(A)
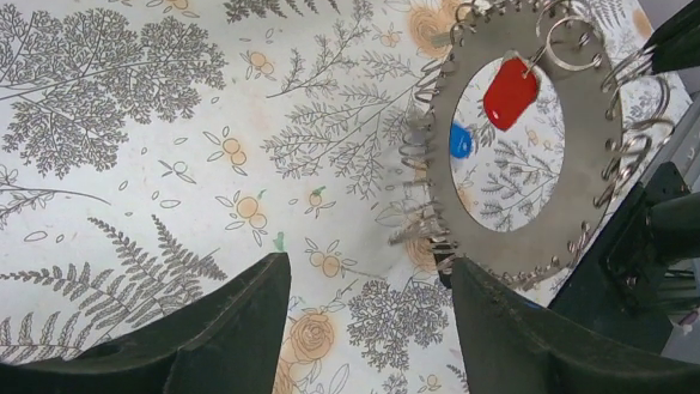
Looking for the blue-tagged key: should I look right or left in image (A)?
right

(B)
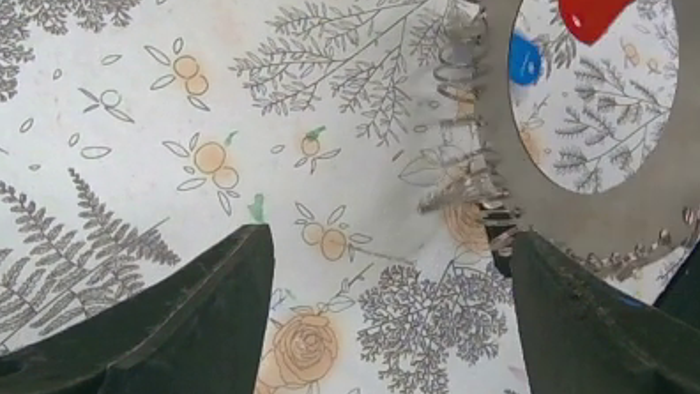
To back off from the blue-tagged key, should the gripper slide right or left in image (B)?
left

